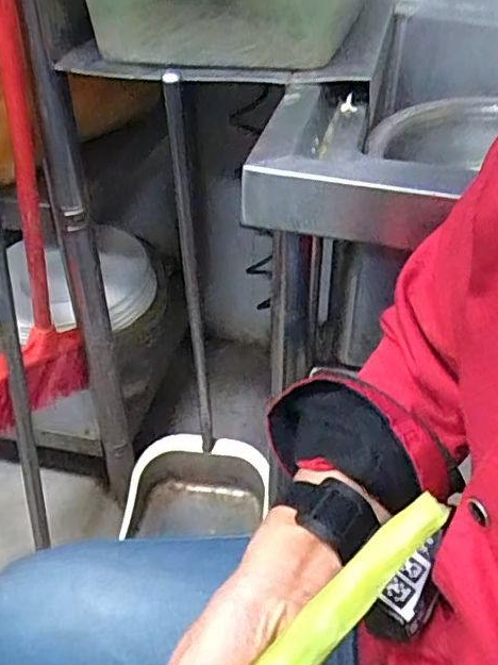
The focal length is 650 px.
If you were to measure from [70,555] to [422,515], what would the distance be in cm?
33.9

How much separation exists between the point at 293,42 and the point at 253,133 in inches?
21.27

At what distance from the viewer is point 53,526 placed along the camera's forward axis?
115.9 cm

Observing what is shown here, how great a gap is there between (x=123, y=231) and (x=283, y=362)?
0.663m

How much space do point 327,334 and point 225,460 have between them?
0.568 meters

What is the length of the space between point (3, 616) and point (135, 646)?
0.113 metres

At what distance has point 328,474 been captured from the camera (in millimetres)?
396

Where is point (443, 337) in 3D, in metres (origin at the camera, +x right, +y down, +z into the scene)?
(0.120, 0.003, 0.395)

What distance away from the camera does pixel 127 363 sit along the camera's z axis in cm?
114.9

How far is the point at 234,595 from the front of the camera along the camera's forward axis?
35.7 cm

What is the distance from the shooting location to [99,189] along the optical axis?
103.4 cm

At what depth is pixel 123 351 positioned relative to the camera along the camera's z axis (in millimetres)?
1130

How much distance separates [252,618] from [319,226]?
279 mm

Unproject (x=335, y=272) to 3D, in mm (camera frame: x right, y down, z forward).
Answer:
(83, -57, 612)

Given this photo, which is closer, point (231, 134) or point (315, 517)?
point (315, 517)

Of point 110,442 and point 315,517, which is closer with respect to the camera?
point 315,517

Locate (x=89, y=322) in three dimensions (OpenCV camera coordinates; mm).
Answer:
(-239, -15, 988)

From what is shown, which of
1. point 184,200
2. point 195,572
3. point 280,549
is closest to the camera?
point 280,549

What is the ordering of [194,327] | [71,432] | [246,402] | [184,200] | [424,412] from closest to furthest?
[424,412] < [184,200] < [194,327] < [71,432] < [246,402]

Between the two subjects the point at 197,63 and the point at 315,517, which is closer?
the point at 315,517

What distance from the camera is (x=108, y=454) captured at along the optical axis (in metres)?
1.139

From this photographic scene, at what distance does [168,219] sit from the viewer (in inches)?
52.32

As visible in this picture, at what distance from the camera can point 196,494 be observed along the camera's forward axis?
120.7 centimetres
